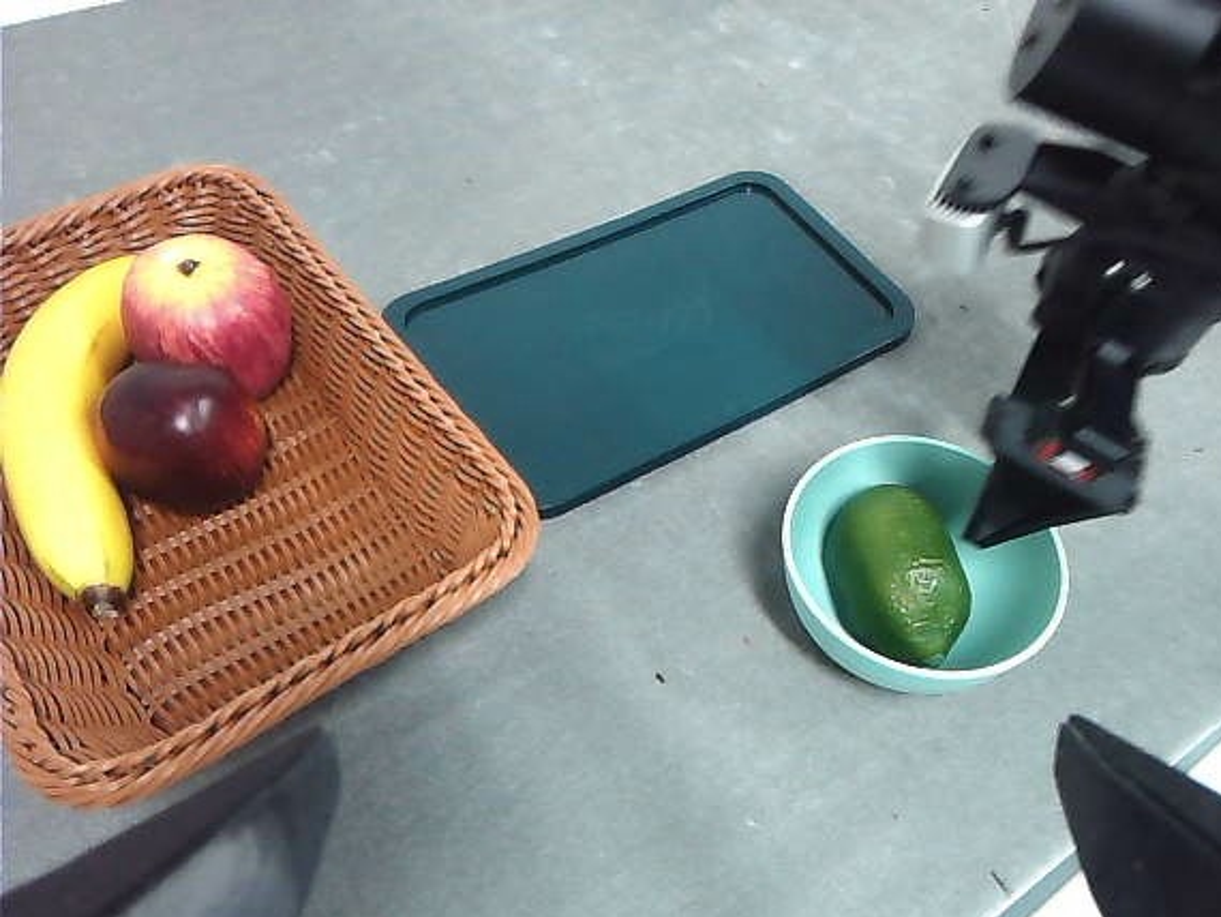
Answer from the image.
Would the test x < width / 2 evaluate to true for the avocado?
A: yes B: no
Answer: B: no
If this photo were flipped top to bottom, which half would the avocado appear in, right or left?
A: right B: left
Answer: A: right
